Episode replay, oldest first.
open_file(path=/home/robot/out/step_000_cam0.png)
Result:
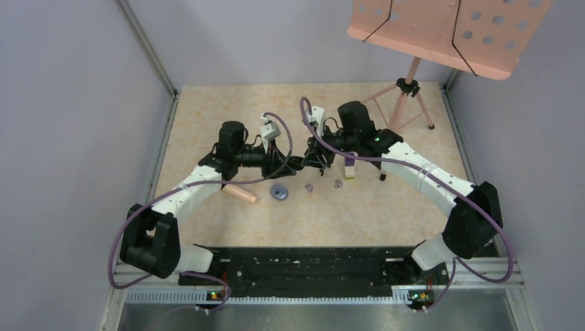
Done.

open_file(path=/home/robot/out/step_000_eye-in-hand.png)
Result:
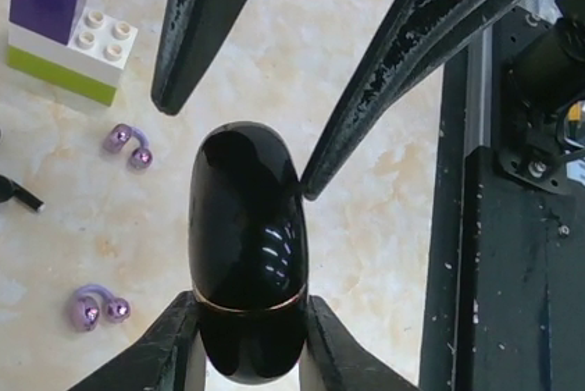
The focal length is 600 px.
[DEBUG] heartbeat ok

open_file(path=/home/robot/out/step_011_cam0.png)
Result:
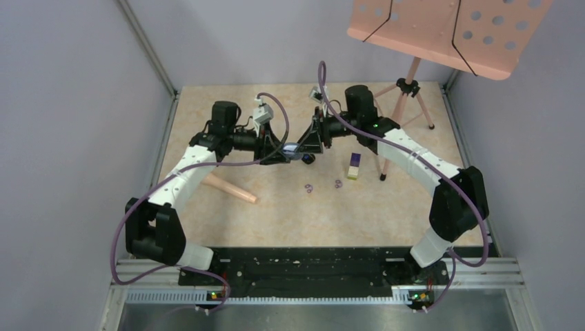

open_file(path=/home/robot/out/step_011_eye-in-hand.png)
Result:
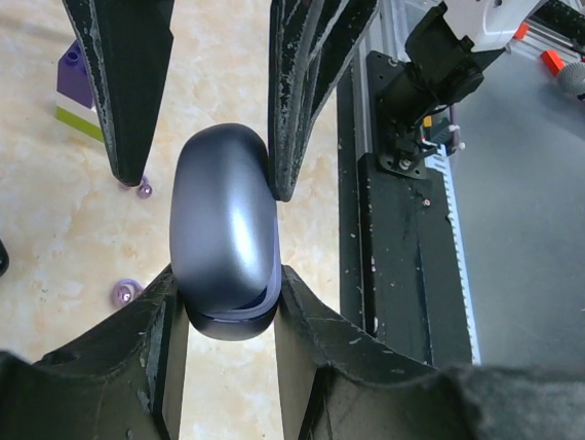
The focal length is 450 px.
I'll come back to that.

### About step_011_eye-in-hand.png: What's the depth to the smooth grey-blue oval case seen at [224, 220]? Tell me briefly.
0.112m.

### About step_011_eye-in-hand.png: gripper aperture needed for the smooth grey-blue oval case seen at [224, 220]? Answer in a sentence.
I'd say 0.030m.

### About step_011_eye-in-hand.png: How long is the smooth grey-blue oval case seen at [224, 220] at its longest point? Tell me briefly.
0.060m, roughly.

